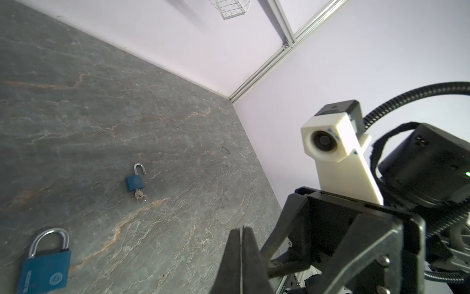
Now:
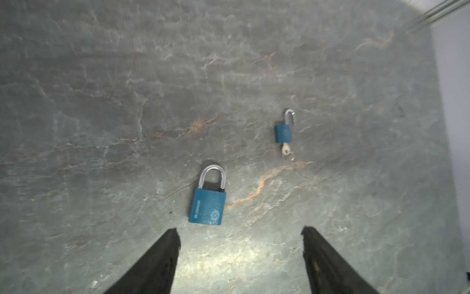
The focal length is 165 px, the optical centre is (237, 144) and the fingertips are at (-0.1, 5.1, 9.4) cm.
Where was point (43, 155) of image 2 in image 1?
out of view
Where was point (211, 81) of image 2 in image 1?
[42, 153]
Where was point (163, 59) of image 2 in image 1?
out of view
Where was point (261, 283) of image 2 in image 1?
out of view
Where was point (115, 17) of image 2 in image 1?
out of view
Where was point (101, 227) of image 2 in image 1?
out of view
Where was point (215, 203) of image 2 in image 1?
[54, 266]
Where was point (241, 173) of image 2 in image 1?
[91, 228]
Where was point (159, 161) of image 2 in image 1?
out of view
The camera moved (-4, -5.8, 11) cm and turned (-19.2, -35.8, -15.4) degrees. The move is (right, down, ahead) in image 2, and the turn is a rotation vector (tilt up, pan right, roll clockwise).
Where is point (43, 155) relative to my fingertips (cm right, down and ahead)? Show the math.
Same point in image 1: out of view, so can't triangulate
Estimated depth ≈ 15.1 cm
Right of the camera = (x - centre x) * depth / focal length = (43 - 237) * 15.1 / 165 = -17.8 cm
Down from the camera = (y - centre y) * depth / focal length = (155 - 144) * 15.1 / 165 = 1.0 cm
Offset = (right, down, depth) - fingertips = (-17.8, 1.0, 15.1) - (-0.1, 5.1, 9.4) = (-17.7, -4.1, 5.7) cm
Would closing now pinch that exact spot? no
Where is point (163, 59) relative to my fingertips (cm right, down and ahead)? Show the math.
Same point in image 1: out of view, so can't triangulate
Estimated depth ≈ 19.9 cm
Right of the camera ≈ -9.0 cm
Down from the camera ≈ -9.7 cm
Offset = (right, down, depth) - fingertips = (-9.0, -9.7, 19.9) - (-0.1, 5.1, 9.4) = (-8.9, -14.8, 10.5) cm
Would closing now pinch that exact spot? no
